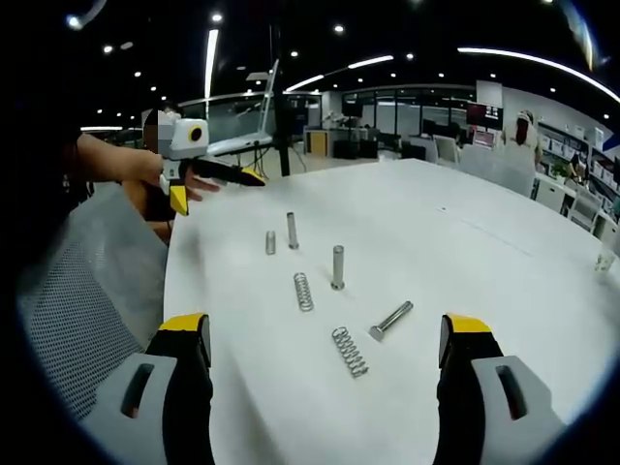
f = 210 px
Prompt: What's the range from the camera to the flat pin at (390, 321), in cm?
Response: Roughly 19 centimeters.

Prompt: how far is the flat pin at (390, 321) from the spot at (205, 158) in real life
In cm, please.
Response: Roughly 35 centimeters.

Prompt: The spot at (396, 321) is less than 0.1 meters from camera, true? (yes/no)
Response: No.

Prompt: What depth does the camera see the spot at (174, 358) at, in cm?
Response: Roughly 6 centimeters.

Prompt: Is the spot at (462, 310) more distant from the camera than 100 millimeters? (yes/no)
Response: Yes.

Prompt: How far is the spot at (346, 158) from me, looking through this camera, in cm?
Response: Roughly 502 centimeters.

